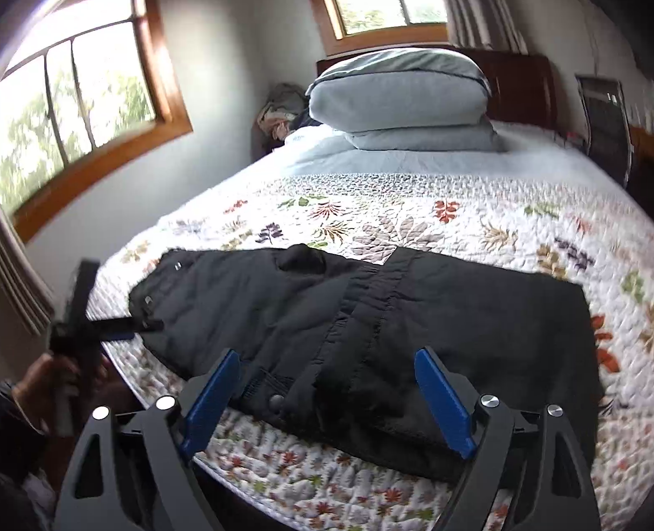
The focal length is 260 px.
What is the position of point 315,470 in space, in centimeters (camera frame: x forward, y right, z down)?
(16.6, -0.9, 17.4)

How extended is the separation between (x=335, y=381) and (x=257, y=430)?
12.0cm

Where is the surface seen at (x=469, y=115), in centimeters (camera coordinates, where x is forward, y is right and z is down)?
(68.3, 49.8, -53.9)

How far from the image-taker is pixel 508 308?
179mm

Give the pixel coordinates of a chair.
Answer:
(607, 122)

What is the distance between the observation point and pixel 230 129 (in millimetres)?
1633

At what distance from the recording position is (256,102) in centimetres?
178.8

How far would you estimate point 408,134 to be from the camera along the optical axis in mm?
836

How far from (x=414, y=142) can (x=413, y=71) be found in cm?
30.0

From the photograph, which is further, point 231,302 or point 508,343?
point 231,302

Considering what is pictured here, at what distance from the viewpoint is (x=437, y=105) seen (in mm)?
706

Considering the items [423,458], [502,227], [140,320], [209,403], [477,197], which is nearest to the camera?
[209,403]

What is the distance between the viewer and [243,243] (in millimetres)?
521

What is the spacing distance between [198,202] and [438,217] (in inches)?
32.24

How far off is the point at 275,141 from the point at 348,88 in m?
1.235

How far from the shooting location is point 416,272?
0.791 ft

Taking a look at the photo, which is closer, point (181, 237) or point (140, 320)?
point (140, 320)

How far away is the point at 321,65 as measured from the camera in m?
1.602
